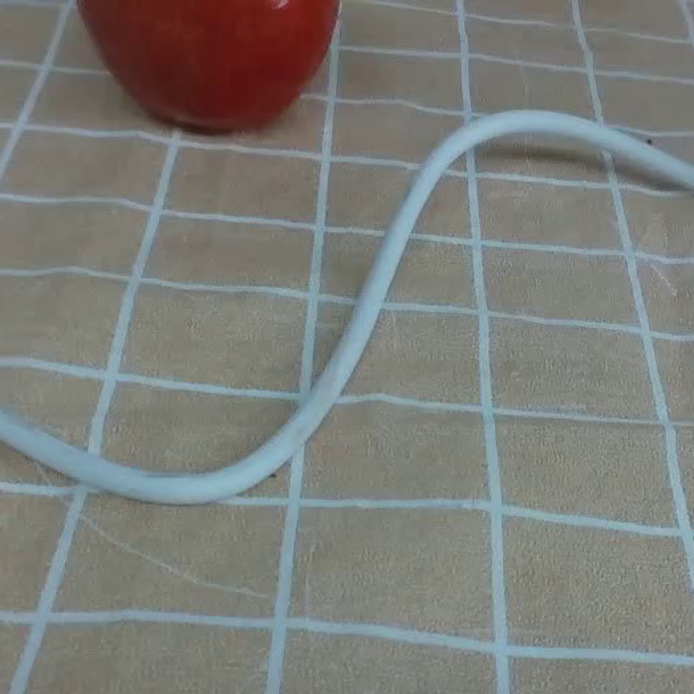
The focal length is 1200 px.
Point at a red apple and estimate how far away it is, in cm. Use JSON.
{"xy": [207, 53], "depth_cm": 36.1}
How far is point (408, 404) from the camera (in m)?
0.31
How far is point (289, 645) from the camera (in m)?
0.25
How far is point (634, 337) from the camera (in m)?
0.35
